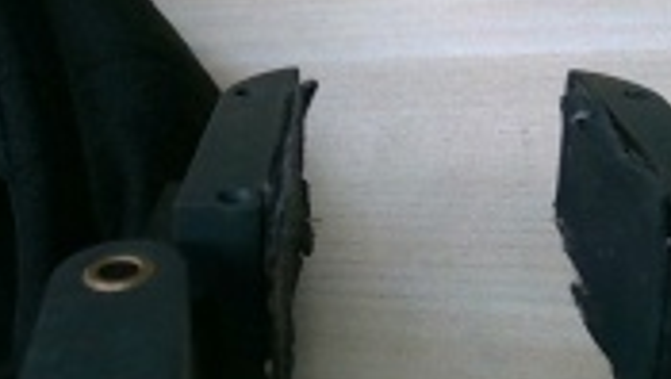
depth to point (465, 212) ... 15.5 centimetres
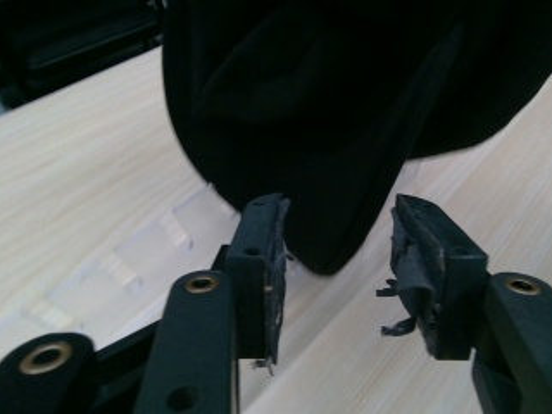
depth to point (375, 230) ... 29.0 centimetres
